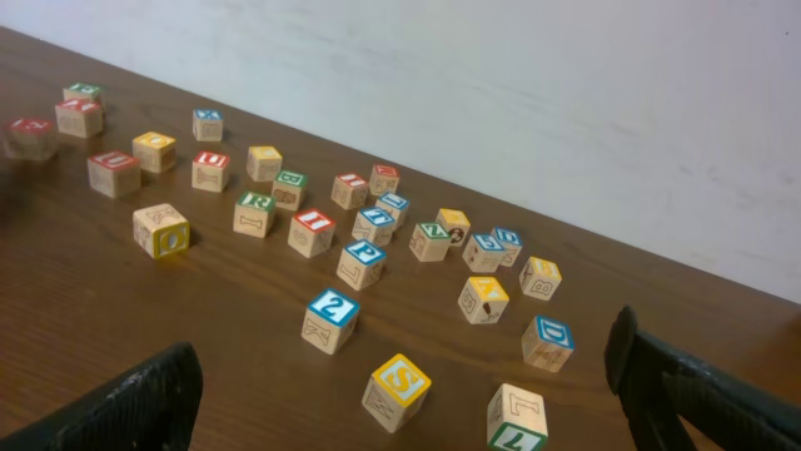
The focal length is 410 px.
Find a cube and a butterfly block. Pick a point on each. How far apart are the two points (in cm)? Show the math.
Cube: at (159, 223), depth: about 31.7 cm
Butterfly block: at (548, 346), depth: about 33.2 cm
Gap across the image: about 32.7 cm
Depth gap = 33.2 - 31.7 = 1.5 cm
Straight-line distance = sqrt(gap across the image^2 + depth gap^2) = sqrt(32.7^2 + 1.5^2) = 32.7 cm
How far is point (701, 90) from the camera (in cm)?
50.1
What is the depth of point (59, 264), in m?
0.294
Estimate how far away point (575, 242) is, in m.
0.574
